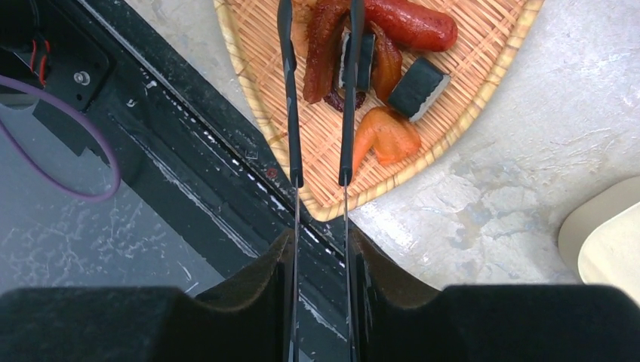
Query: gripper needs to line up with the wicker tray @ (494, 22) — move left or right?
Result: Right.
Query: left or right: which way should the food @ (423, 83) move to be centred horizontally in the shot?
Result: Left.
Query: Which way does the wicker tray @ (494, 22) have to go in the picture to reach the food @ (423, 83)? Up or down?
Result: Down.
